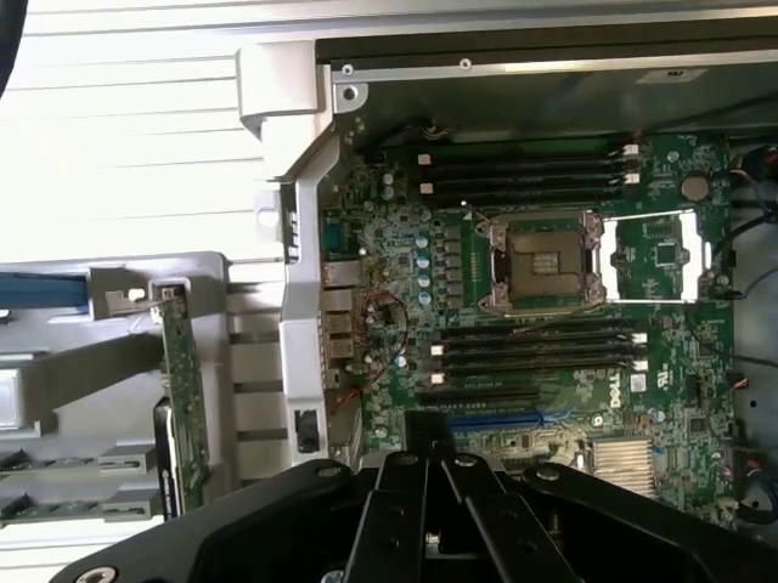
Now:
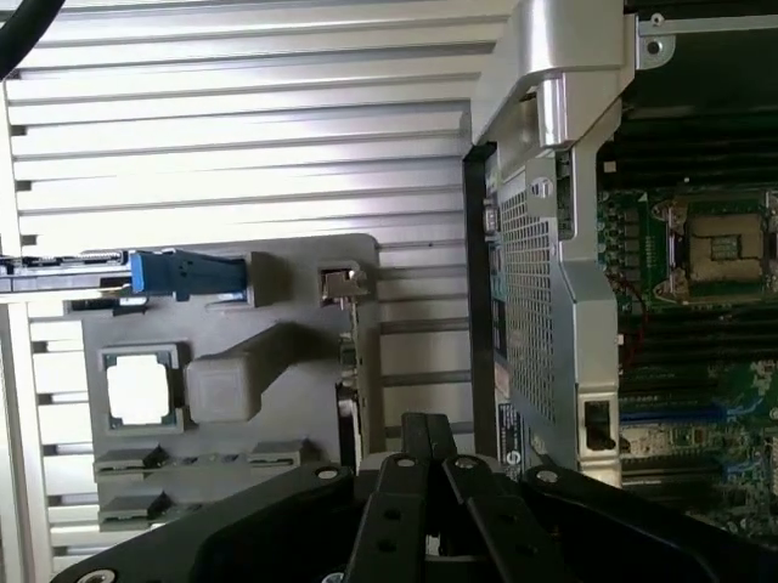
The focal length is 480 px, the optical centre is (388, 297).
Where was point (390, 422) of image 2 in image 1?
[245, 426]
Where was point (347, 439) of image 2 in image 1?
[162, 443]
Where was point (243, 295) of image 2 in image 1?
[87, 309]
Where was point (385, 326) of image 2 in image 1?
[235, 336]
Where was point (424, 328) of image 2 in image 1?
[271, 339]
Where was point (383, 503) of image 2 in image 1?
on the gripper
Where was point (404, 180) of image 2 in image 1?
[251, 200]
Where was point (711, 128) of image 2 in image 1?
[530, 151]
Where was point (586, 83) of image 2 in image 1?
[288, 125]
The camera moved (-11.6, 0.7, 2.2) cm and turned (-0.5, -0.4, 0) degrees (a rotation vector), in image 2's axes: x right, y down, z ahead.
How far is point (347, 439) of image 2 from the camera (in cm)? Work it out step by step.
Same point in image 1: (162, 443)
Lens distortion: small
Corrected for the turn = (162, 443) rotated by (0.5, 0.4, 0) degrees = (167, 438)
Shift in x = 167 − 347 = -180 px
Pixels from centre = 167 − 388 = -221 px
Depth = (focal length × move right − pixels from centre × move ahead) ÷ shift = (480 × (-11.6) − (-221) × 2.2) ÷ (-180) = (-5568 − (-486.2)) ÷ (-180) = -5081.8 ÷ (-180) = 28.2 cm
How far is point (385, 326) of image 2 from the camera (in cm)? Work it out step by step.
Same point in image 1: (235, 336)
Lens distortion: small
Corrected for the turn = (235, 336) rotated by (0.5, 0.4, 0) degrees = (239, 332)
Shift in x = 239 − 385 = -146 px
Pixels from centre = 239 − 388 = -149 px
Depth = (focal length × move right − pixels from centre × move ahead) ÷ shift = (480 × (-11.6) − (-149) × 2.2) ÷ (-146) = (-5568 − (-327.8)) ÷ (-146) = -5240.2 ÷ (-146) = 35.9 cm
